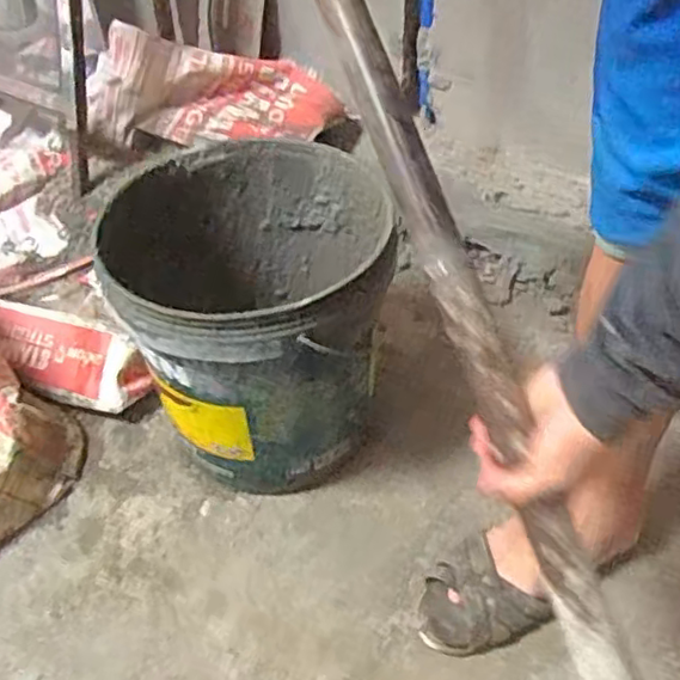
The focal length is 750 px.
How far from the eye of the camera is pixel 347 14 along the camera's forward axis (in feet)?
1.789

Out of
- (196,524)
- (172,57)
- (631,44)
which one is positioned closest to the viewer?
(631,44)

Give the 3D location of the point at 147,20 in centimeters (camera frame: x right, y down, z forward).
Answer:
(-39.6, -65.7, 155.4)

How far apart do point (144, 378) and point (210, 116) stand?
0.588 metres

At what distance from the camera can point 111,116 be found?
1.354m

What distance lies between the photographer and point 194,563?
0.856 m

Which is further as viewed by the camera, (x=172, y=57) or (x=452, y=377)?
(x=172, y=57)

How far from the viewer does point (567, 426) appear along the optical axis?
0.481 metres

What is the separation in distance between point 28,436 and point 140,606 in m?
0.241

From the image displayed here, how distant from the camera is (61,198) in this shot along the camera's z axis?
1.278m

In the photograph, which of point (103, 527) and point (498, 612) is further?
point (103, 527)

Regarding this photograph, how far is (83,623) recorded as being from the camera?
2.668ft

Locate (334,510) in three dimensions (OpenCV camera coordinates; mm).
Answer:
(-7, 203, 897)

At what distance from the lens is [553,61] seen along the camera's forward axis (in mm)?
1221

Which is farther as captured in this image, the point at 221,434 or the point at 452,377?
the point at 452,377

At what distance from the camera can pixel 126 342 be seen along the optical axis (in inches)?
37.96

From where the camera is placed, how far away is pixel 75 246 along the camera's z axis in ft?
4.014

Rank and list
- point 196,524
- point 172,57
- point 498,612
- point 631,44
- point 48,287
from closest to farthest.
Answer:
point 631,44 → point 498,612 → point 196,524 → point 48,287 → point 172,57

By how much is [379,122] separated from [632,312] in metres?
0.233

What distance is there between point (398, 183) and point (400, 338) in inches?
20.94

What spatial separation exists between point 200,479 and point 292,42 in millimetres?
889

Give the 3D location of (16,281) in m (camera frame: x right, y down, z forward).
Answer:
(-0.503, -0.091, 1.175)

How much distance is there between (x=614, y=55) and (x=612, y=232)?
134 mm
